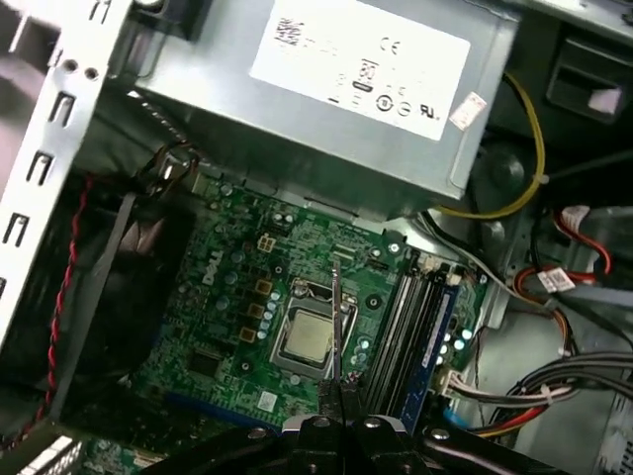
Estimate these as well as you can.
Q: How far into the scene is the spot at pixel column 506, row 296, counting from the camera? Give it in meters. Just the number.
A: 0.305
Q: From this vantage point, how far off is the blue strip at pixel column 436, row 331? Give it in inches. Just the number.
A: 10.8
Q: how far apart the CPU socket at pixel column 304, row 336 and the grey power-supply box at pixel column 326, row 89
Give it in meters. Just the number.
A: 0.186
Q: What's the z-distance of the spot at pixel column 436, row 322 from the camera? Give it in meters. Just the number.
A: 0.279
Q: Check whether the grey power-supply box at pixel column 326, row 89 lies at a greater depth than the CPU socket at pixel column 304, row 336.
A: No
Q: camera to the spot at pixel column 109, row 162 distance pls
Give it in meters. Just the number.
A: 0.187
